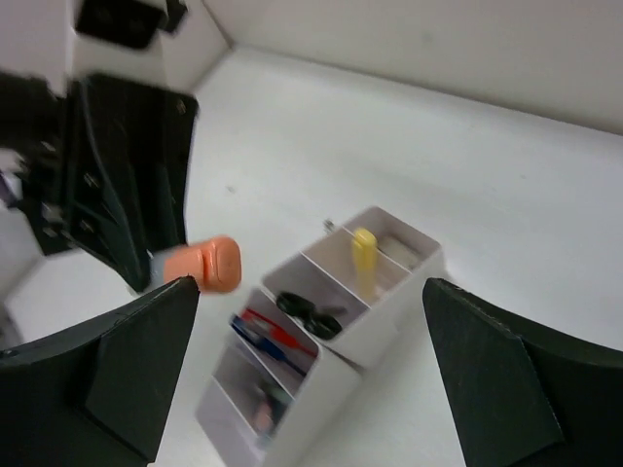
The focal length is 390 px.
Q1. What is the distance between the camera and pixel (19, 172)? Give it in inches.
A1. Estimated at 10.9 inches.

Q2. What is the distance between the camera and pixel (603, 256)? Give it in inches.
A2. Estimated at 15.0 inches.

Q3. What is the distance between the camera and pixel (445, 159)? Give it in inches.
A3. Estimated at 19.8 inches.

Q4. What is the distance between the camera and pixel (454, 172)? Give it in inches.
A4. Estimated at 19.2 inches.

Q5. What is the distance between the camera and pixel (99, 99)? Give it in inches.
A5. Estimated at 8.0 inches.

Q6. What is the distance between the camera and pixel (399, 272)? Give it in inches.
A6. Estimated at 14.2 inches.

